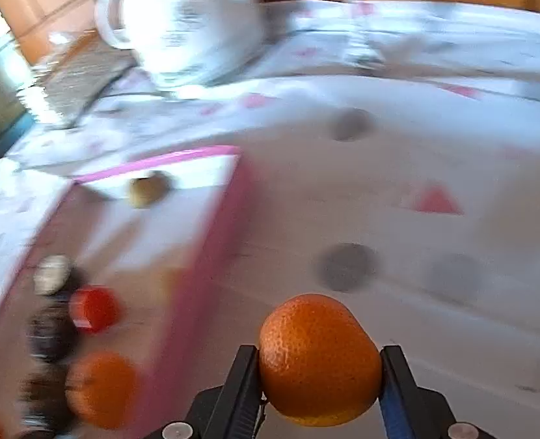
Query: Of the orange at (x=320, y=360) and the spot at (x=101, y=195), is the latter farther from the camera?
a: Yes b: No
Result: a
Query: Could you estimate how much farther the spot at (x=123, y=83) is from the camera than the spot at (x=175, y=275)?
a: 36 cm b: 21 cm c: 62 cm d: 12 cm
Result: a
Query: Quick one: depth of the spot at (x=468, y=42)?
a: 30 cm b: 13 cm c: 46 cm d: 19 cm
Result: a
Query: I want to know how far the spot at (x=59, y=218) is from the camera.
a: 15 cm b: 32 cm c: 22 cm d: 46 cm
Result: b
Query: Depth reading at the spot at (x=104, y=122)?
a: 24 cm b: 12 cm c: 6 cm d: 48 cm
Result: d
